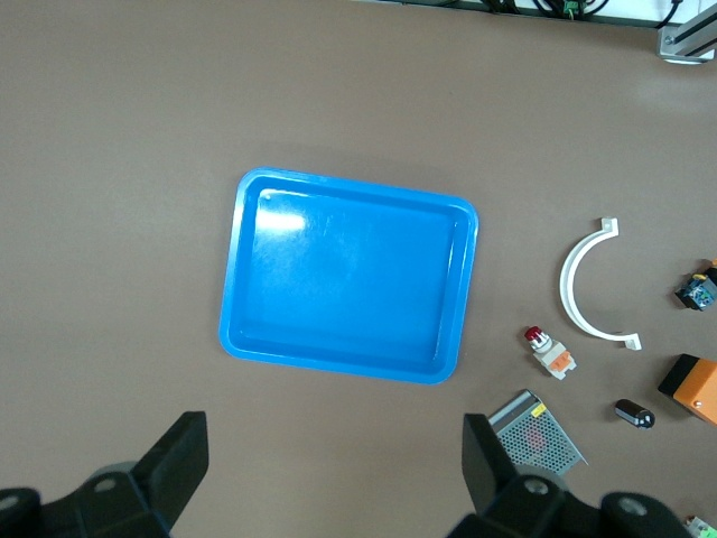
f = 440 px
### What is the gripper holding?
Nothing

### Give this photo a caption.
An empty blue tray lies on a plain surface beside a white curved piece and assorted electrical parts, with black gripper fingers at the bottom.

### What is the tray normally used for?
It is normally used for holding or carrying items.

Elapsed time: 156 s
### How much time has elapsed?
156 seconds

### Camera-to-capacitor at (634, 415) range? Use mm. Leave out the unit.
615

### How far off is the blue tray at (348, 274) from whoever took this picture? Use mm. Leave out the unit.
626

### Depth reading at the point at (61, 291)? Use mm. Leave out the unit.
609

